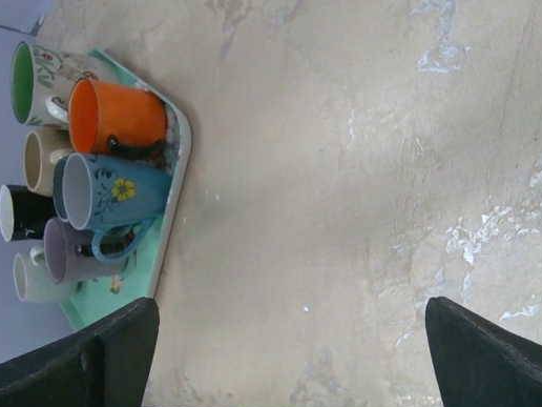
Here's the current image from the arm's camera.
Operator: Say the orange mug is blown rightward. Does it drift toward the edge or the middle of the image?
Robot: the middle
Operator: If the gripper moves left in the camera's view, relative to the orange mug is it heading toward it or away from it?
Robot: toward it
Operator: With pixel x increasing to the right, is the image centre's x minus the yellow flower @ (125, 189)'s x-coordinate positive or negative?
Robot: positive
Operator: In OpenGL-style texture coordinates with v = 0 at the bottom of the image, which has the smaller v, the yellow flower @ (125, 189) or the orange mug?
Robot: the yellow flower
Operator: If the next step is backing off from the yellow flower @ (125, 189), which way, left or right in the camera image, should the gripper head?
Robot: right
